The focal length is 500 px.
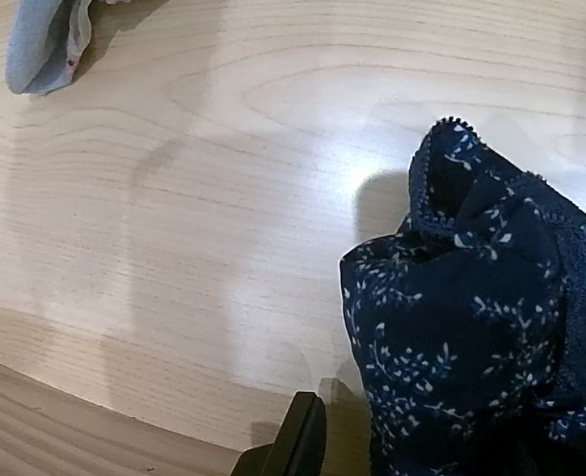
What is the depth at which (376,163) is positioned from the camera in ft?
0.376

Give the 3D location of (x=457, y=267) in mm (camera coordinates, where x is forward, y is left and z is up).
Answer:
(76, -26, -5)

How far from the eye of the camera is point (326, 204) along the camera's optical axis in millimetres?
119

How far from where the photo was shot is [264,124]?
122 mm

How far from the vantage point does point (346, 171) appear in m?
0.117

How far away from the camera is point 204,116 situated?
0.417 feet

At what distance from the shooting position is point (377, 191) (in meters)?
0.115

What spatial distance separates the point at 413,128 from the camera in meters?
0.111

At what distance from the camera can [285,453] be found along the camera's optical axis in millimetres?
81

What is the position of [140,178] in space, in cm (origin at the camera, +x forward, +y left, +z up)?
(13.5, 4.3, 1.7)

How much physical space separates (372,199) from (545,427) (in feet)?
0.209

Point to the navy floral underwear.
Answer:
(475, 329)
